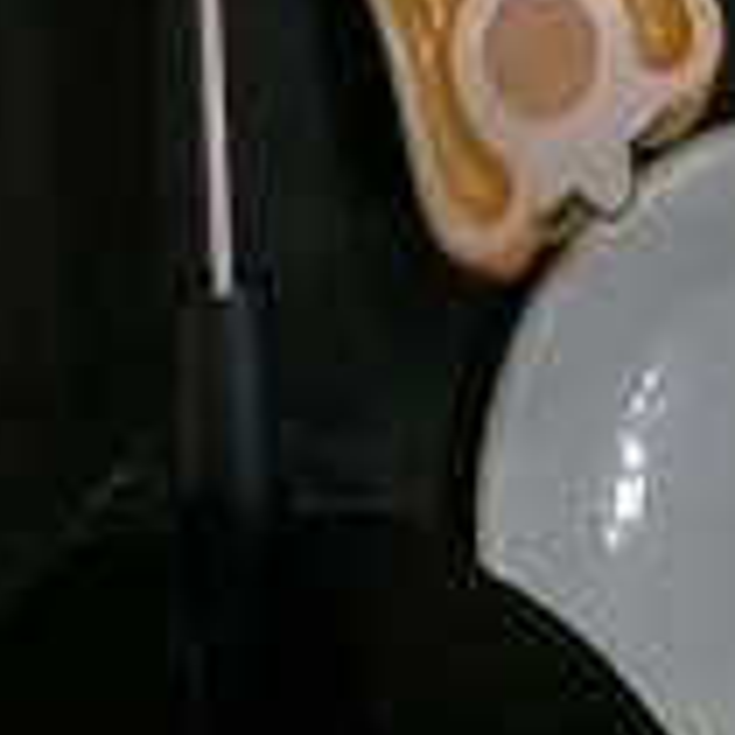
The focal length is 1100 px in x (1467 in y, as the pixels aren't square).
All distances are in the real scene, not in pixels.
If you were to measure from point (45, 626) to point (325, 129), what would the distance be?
0.12 m

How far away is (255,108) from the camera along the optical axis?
0.20 meters

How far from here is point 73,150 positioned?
19.7 centimetres

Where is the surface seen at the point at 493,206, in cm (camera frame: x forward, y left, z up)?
(18.1, -1.9, 1.9)

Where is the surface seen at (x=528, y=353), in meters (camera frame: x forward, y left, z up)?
(0.199, -0.027, 0.002)

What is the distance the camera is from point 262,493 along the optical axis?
0.11 m

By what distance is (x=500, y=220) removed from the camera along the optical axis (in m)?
0.18

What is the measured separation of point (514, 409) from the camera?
200 mm

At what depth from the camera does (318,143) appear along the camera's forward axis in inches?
8.00

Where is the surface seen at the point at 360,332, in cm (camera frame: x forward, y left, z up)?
(20.8, 0.2, 0.5)

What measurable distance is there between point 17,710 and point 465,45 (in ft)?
0.41

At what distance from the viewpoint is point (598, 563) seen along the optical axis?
20.9 cm

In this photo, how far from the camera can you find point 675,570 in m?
0.21

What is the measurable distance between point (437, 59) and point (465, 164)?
0.01m

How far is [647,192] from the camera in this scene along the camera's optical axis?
7.83 inches

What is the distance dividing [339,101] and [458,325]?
0.125 ft

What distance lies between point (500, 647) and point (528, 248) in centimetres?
9.8

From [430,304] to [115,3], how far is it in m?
0.07
